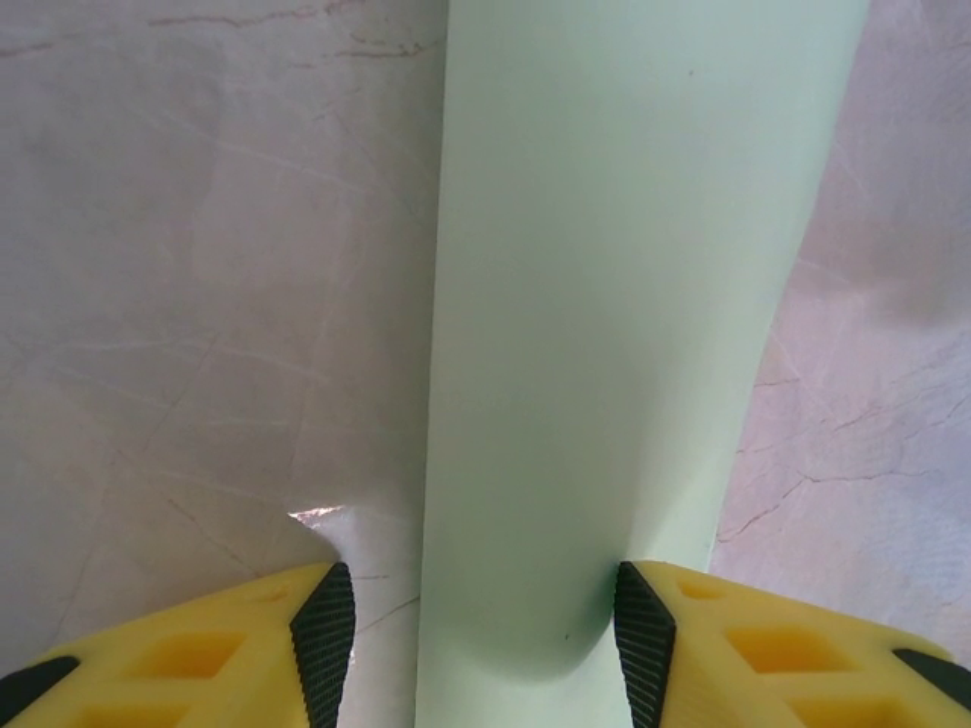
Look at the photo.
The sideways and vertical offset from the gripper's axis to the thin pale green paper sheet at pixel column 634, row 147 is 1.0 inches right and 2.4 inches up.
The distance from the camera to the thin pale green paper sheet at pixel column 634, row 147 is 3.7 inches.
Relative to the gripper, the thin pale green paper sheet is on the right.
